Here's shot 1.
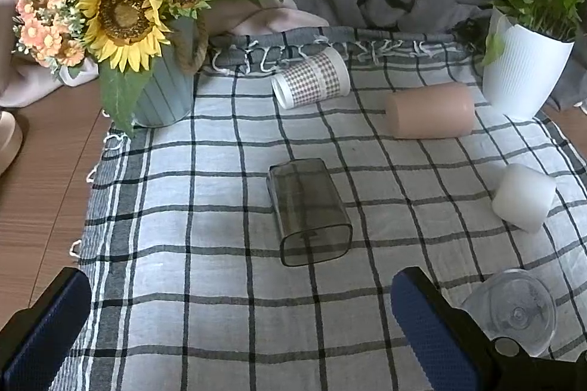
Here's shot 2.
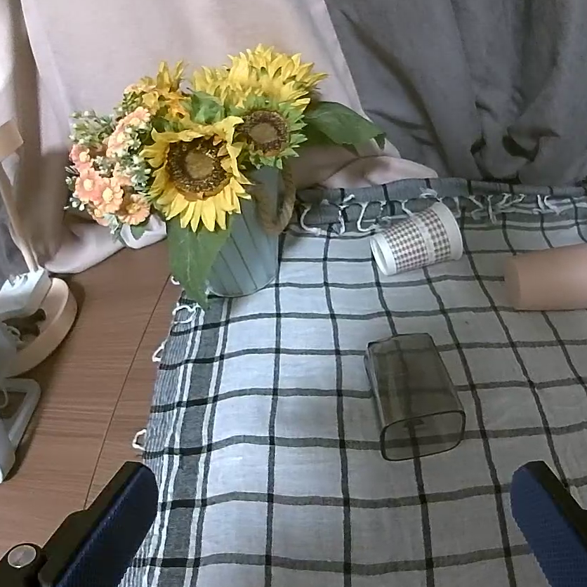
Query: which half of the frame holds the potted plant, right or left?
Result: Left.
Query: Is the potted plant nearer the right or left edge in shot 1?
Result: Left.
